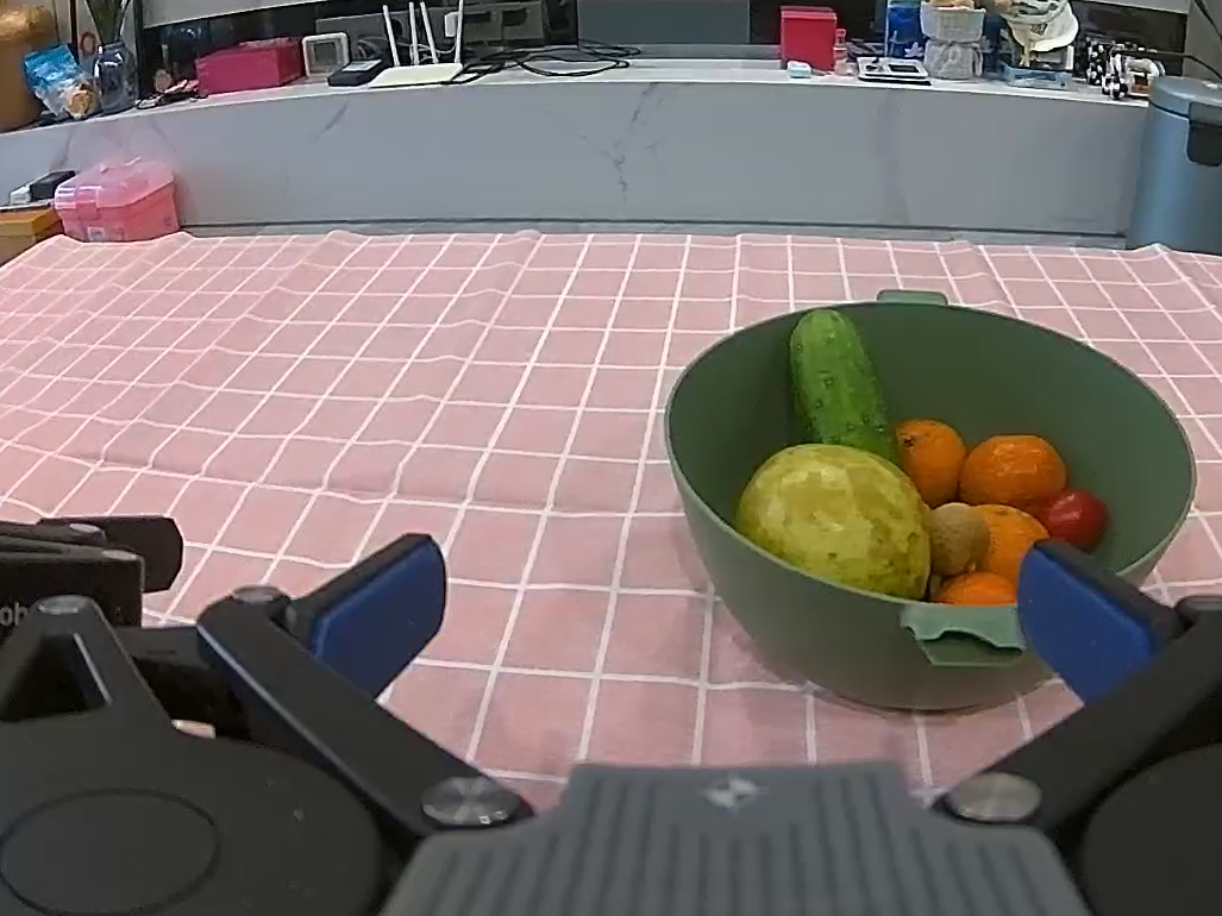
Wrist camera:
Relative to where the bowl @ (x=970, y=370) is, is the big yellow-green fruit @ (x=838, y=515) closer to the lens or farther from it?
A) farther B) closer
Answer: B)
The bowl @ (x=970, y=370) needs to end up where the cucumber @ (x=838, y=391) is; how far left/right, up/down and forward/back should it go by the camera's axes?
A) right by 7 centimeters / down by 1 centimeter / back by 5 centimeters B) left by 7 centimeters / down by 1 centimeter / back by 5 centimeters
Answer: B)
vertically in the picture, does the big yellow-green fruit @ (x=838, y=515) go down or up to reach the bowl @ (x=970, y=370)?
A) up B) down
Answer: A)
